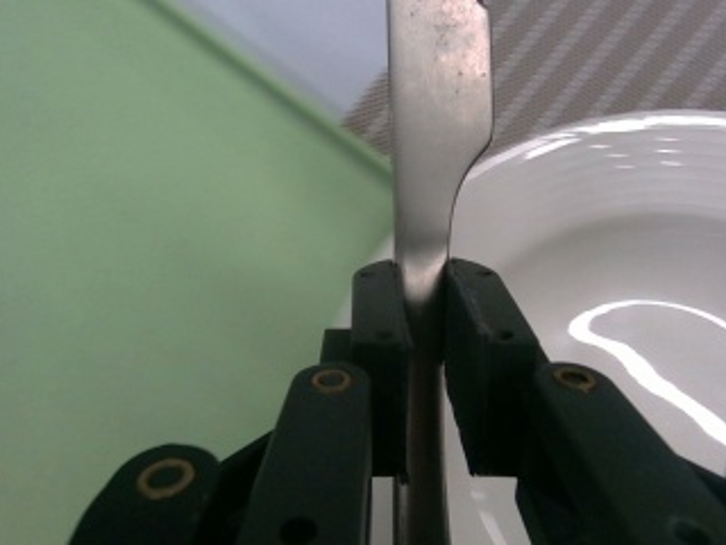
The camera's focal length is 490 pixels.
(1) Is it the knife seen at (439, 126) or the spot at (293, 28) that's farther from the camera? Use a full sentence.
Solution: Between the knife seen at (439, 126) and the spot at (293, 28), the greater distance from the camera belongs to the spot at (293, 28).
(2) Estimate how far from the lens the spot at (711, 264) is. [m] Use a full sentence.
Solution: Measured from the camera, the spot at (711, 264) is 0.152m away.
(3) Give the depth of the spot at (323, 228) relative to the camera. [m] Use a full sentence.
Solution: The depth of the spot at (323, 228) is 0.194m.
